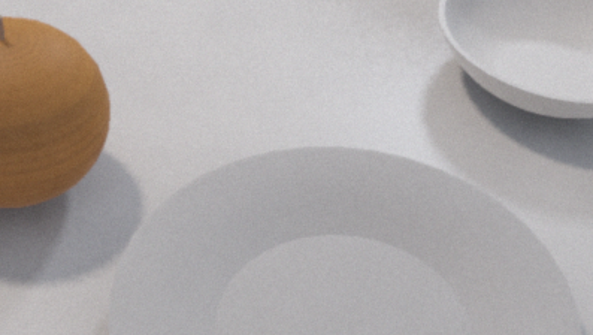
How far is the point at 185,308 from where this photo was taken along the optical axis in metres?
0.398

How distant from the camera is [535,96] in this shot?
0.481m

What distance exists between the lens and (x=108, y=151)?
475 mm

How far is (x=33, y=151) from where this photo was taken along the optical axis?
40.0 centimetres

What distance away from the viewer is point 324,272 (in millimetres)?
423

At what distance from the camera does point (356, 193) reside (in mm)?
448

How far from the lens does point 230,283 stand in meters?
0.416

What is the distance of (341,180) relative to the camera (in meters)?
0.451
